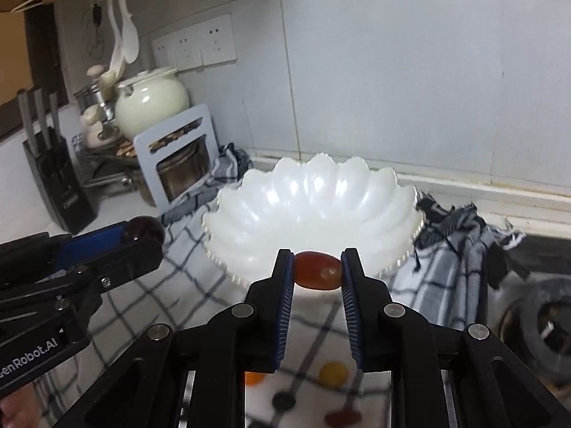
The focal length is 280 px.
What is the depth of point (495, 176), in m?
0.39
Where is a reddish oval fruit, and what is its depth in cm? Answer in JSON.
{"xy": [318, 270], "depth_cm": 12.5}
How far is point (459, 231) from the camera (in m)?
0.34
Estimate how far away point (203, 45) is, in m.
0.48
